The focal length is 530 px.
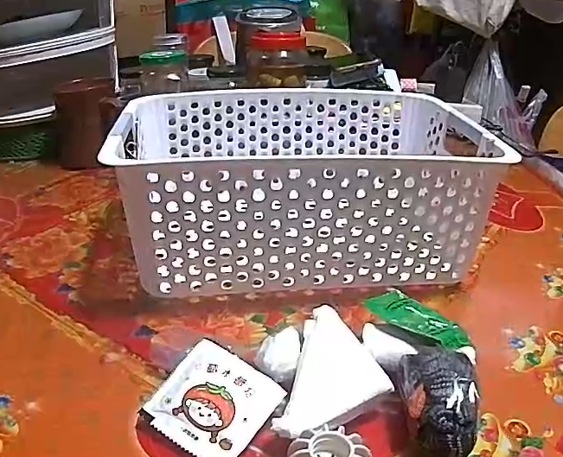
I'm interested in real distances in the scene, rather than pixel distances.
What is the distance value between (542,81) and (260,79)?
0.76m

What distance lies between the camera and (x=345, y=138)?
56.1 centimetres

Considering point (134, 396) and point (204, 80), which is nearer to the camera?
point (134, 396)

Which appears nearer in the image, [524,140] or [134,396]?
[134,396]

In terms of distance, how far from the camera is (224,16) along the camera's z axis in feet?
4.04

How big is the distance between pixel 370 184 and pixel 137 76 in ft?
1.71

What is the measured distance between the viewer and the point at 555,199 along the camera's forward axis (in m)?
0.65

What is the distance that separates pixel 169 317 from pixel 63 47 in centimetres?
49.6

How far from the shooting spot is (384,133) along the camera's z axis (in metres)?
0.56

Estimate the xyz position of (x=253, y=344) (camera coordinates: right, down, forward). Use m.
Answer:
(-0.020, 0.082, 0.373)

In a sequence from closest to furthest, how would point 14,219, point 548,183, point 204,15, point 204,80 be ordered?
point 14,219, point 548,183, point 204,80, point 204,15

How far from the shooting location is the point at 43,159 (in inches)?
28.53

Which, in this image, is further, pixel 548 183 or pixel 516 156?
pixel 548 183

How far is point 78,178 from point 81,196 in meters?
0.07

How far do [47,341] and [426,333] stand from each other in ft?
0.90

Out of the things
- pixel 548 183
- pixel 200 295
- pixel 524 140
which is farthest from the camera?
pixel 524 140

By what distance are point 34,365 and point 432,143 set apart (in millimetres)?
422

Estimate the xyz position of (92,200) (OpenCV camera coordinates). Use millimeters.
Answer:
(-218, -38, 592)

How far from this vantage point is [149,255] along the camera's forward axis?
37.8 cm

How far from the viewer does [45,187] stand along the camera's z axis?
25.08 inches

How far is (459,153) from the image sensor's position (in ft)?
1.55

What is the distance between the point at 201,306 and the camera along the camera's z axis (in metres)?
0.41

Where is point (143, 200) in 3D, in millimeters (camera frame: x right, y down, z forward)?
(-94, -21, 355)
